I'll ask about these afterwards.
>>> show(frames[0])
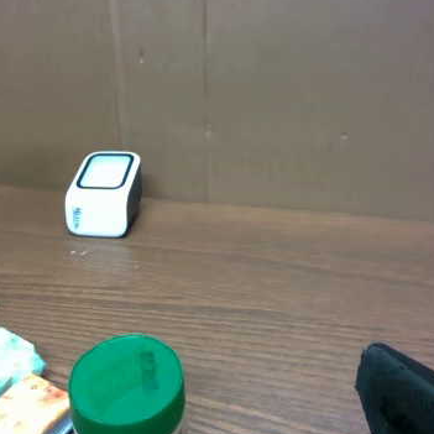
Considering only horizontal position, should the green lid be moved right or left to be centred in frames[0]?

right

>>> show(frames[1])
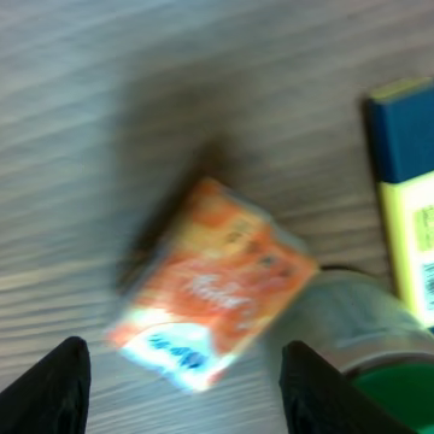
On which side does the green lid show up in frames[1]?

right

